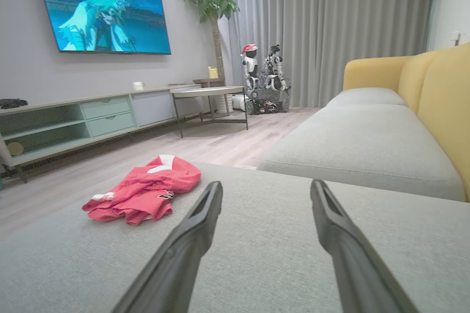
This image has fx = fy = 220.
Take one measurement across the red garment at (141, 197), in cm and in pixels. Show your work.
True span: about 20.2 cm
Edge pixels: (108, 221), (190, 163)
Span in the image = sqrt((190 - 108)^2 + (221 - 163)^2) = 100 px
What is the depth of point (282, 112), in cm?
343.1
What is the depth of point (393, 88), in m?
2.389
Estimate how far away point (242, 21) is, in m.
3.692
